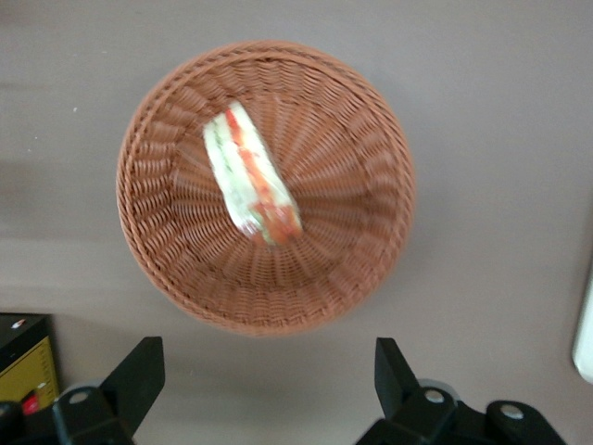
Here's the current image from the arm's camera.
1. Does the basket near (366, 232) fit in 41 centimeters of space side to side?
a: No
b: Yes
b
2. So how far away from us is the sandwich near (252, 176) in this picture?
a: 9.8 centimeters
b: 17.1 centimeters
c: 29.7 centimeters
c
